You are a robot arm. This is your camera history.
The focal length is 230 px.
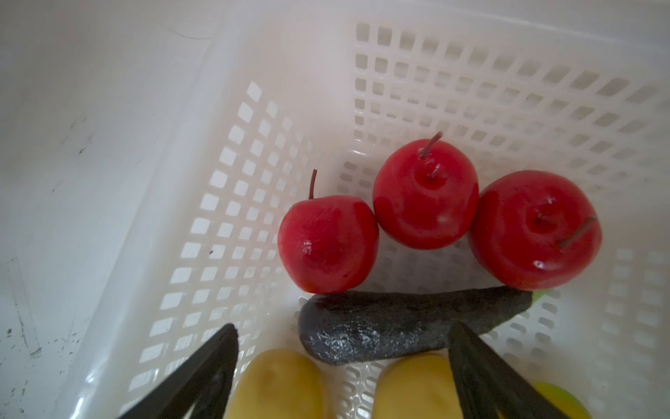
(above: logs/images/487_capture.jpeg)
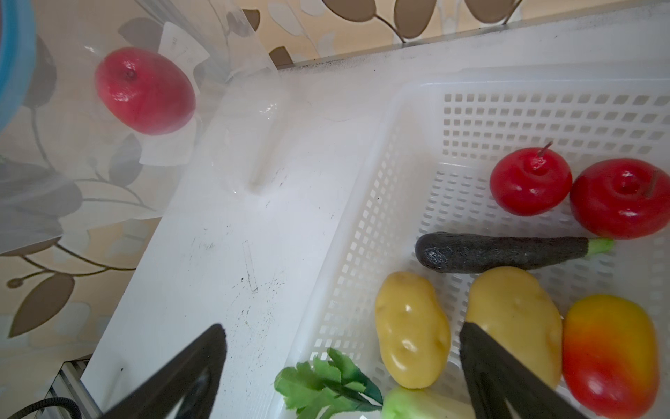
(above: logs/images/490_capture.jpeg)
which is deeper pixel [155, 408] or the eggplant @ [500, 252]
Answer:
eggplant @ [500, 252]
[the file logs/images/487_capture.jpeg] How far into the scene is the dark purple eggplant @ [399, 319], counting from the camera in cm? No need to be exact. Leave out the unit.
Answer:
14
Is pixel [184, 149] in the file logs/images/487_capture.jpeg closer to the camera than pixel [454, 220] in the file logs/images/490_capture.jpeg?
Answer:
yes
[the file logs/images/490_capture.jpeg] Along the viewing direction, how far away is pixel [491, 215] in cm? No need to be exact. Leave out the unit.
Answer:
26
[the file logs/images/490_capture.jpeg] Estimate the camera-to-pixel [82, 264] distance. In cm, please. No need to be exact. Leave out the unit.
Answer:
49
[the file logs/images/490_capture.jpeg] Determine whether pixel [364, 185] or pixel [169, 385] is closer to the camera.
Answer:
pixel [169, 385]
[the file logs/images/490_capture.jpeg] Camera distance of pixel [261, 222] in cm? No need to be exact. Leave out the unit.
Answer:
41
